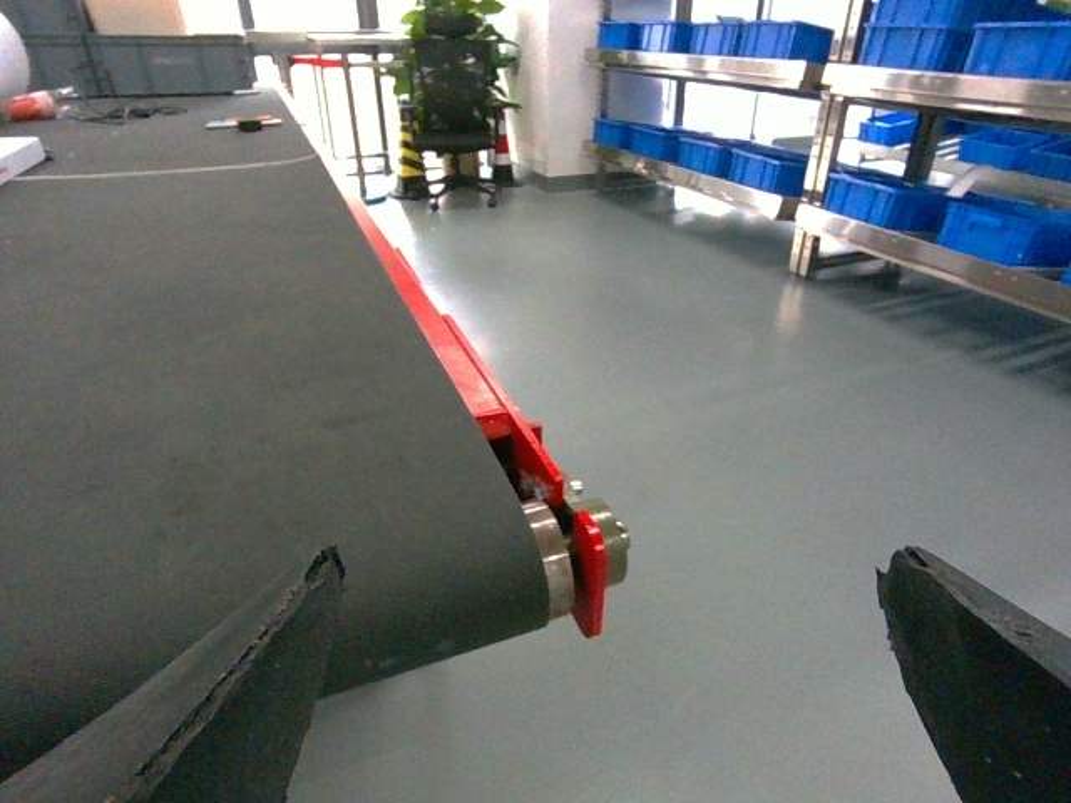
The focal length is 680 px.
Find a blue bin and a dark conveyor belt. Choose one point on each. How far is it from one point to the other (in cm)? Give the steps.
Blue bin: at (934, 49), depth: about 228.2 cm
Dark conveyor belt: at (228, 402), depth: about 57.7 cm
Offset in the image plane: about 202.1 cm
Depth offset = 228.2 - 57.7 = 170.5 cm
Total distance = sqrt(offset in the image plane^2 + depth offset^2) = sqrt(202.1^2 + 170.5^2) = 264.4 cm
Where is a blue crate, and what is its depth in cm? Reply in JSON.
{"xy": [1016, 49], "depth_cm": 207.1}
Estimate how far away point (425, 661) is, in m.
0.419
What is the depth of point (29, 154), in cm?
141.0
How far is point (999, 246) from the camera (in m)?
2.292
